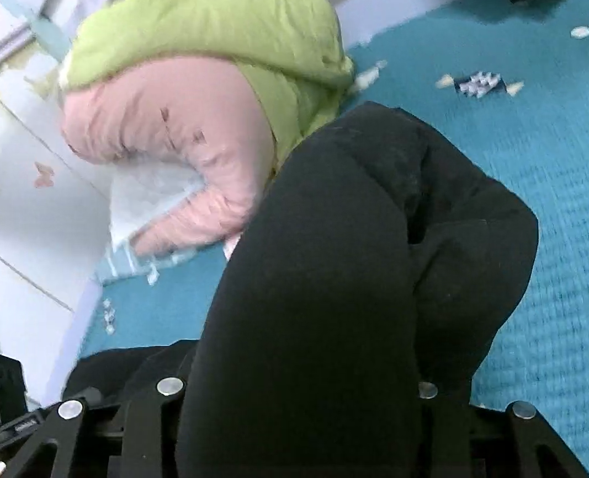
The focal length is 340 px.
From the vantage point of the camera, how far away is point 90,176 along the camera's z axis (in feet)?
3.620

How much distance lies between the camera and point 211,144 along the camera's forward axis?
59.1 centimetres

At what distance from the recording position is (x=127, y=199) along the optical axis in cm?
77.3

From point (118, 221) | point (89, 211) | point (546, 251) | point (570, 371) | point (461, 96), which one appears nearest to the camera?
point (570, 371)

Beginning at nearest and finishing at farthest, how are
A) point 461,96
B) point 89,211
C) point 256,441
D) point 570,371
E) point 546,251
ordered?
point 256,441
point 570,371
point 546,251
point 461,96
point 89,211

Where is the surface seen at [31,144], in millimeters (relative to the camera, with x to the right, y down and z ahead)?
(-922, -334, 903)

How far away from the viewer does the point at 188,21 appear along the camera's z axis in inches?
21.93

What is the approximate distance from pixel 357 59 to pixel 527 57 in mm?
498

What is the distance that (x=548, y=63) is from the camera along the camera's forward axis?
17.61 inches

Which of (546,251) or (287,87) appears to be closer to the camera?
(546,251)

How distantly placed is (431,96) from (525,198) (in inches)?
12.78

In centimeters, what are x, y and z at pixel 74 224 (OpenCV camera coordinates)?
(-76.5, -5.1, 101.7)

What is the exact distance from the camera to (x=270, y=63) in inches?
23.30

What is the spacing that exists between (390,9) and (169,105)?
75.1 centimetres

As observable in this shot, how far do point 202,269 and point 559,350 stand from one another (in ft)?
2.311

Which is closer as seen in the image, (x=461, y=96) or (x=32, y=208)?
(x=461, y=96)

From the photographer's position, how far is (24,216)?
2.818ft

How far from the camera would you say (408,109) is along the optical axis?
2.056ft

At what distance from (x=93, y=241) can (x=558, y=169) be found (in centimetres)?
129.4

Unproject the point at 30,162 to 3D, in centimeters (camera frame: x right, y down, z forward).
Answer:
(-90.5, -26.4, 89.3)

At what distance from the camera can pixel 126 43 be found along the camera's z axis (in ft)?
1.856

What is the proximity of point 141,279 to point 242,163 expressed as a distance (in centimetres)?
55.8

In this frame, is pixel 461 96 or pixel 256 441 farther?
pixel 461 96
